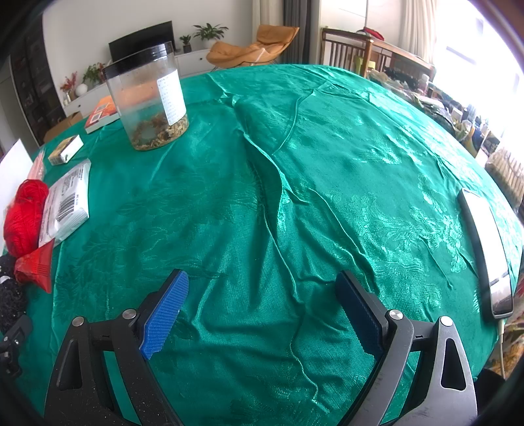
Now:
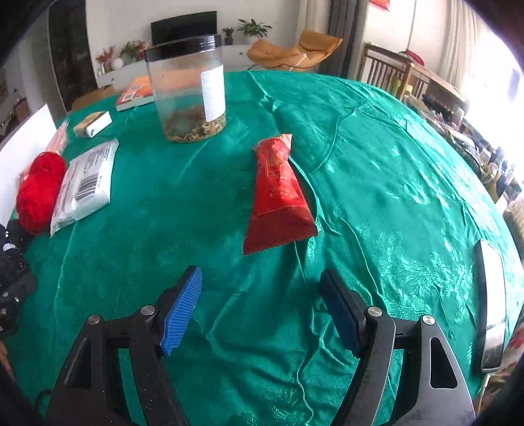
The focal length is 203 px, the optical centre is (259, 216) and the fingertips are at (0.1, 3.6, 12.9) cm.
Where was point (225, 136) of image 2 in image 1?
[189, 136]
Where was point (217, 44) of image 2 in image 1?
[169, 51]
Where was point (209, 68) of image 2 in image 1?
[164, 74]
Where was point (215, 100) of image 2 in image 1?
[174, 104]
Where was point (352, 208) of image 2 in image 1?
[319, 177]
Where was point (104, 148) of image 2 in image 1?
[78, 169]
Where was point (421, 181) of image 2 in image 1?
[389, 144]
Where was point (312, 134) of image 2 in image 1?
[272, 118]
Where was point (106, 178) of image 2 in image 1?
[82, 196]
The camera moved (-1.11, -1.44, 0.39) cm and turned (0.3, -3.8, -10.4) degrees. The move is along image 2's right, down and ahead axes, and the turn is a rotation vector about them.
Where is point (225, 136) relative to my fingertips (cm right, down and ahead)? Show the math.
Match in image 1: (189, 136)
Lens distortion: too large to triangulate
Depth by eye ≈ 21.4 cm
Right of the camera ≈ -3.8 cm
Down from the camera ≈ -9.0 cm
From the fingertips = (right, down, depth) − fingertips = (-3.8, -9.0, 21.4) − (0.1, 3.6, 12.9) = (-3.9, -12.6, 8.5) cm
Between the fingers? no
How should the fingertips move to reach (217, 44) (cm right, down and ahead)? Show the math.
Match in image 1: (169, 51)
Lens distortion: too large to triangulate
Depth by eye ≈ 14.1 cm
Right of the camera ≈ -4.0 cm
Down from the camera ≈ -16.8 cm
From the fingertips = (right, down, depth) − fingertips = (-4.0, -16.8, 14.1) − (0.1, 3.6, 12.9) = (-4.1, -20.4, 1.2) cm
Between the fingers? no
